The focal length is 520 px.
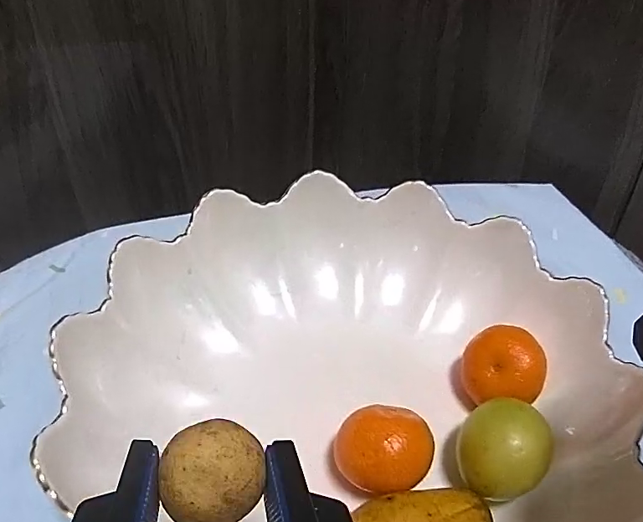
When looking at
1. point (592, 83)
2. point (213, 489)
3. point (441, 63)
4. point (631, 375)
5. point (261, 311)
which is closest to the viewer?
point (213, 489)

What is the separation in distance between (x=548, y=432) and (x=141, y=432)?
192 mm

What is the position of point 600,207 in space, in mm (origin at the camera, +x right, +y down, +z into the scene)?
(282, -60, 460)

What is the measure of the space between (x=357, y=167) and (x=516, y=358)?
433mm

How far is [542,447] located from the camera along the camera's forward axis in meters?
0.208

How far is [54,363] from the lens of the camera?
192 millimetres

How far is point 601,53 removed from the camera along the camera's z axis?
15.13 inches

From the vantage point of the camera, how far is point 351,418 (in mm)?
219

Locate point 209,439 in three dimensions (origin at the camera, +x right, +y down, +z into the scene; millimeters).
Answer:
(-24, 39, 106)

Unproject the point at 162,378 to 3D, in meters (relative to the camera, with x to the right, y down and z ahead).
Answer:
(-0.080, 0.059, 0.245)

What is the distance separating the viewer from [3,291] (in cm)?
30.4

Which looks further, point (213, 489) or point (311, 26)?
point (311, 26)

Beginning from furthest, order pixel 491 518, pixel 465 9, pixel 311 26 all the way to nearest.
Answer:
pixel 311 26, pixel 465 9, pixel 491 518

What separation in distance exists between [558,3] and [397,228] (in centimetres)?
28.5

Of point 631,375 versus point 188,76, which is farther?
point 188,76

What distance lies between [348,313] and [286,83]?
361mm

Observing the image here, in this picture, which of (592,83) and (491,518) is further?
(592,83)

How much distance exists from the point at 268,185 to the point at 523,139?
1.021 ft

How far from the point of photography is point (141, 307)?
0.807 ft

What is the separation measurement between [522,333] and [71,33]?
367mm

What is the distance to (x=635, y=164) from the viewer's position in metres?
0.414

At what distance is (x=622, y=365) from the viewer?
0.231m

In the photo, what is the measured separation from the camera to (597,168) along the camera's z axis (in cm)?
44.4
